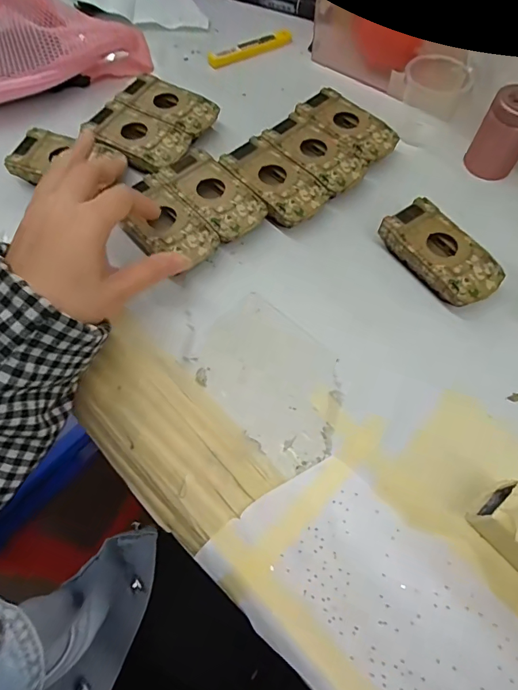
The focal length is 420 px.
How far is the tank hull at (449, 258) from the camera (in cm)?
33.6
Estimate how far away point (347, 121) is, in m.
0.393
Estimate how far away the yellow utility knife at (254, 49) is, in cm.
47.7
